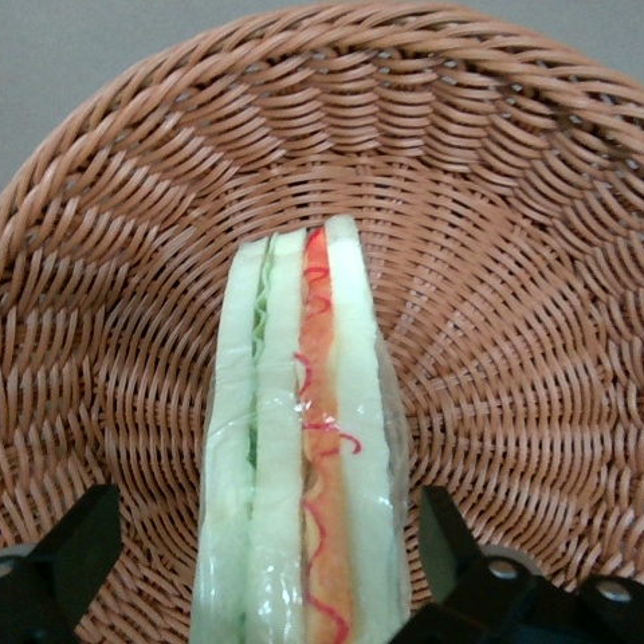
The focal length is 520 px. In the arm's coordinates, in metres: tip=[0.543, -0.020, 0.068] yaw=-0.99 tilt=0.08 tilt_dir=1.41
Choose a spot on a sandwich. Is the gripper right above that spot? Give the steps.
Sandwich: at (302, 458)
Going straight down, the gripper lands at: (273, 495)
Offset right in the image ≈ 0.011 m
Offset up in the image ≈ 0.022 m
Image right, in the arm's axes = (cos(yaw), sin(yaw)) = (cos(-0.99), sin(-0.99)) = (0.549, -0.836)
Image up, in the arm's axes = (-sin(yaw), cos(yaw)) = (0.836, 0.549)
Move = offset right · image right + offset up · image up = 0.011 · (0.549, -0.836) + 0.022 · (0.836, 0.549) = (0.024, 0.003) m
Target = tip + move = (0.543, -0.020) + (0.024, 0.003) = (0.567, -0.017) m
Length of the move = √(0.024² + 0.003²) = 0.024 m
Lined up (within 0.02 m)? 0.024 ≥ 0.02, so no
